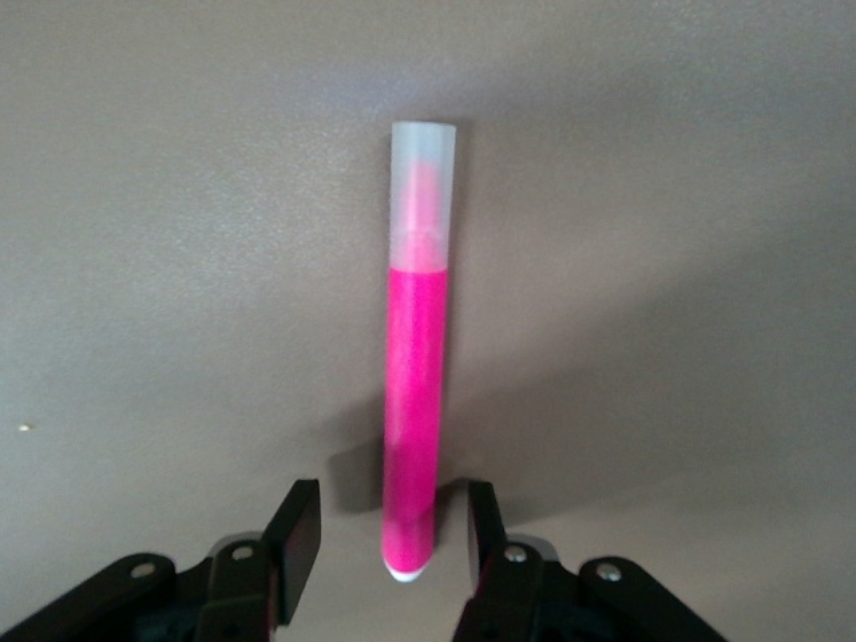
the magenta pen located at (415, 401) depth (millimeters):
139
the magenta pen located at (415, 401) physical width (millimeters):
15
